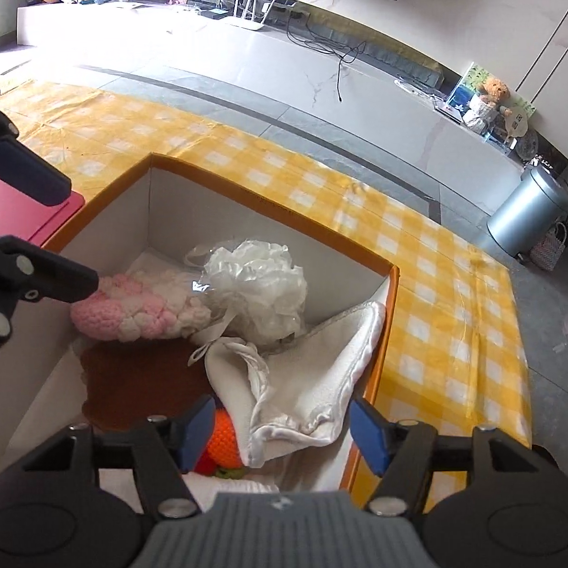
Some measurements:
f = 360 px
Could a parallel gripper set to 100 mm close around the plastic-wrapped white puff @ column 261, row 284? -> Yes.
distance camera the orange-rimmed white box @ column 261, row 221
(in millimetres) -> 259 mm.
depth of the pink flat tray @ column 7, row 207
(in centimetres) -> 17.4 cm.
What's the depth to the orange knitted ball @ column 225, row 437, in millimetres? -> 212 mm.
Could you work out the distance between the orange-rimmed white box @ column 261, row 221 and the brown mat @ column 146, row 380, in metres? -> 0.141 m.
